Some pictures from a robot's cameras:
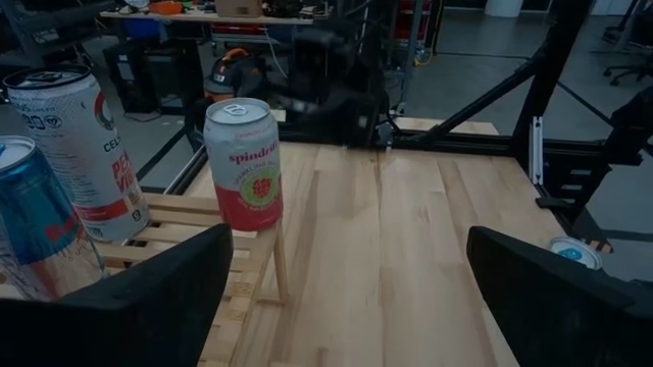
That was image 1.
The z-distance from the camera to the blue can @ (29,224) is 8.2 inches.
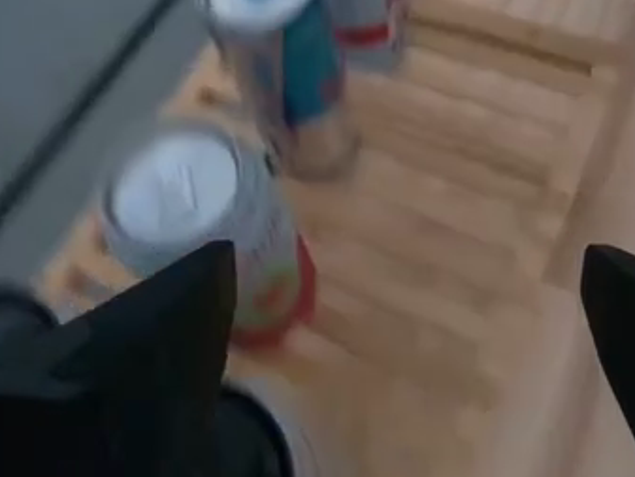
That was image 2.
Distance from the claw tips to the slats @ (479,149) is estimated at 9.4 inches.
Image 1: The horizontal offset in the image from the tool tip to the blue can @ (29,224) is 7.9 inches left.
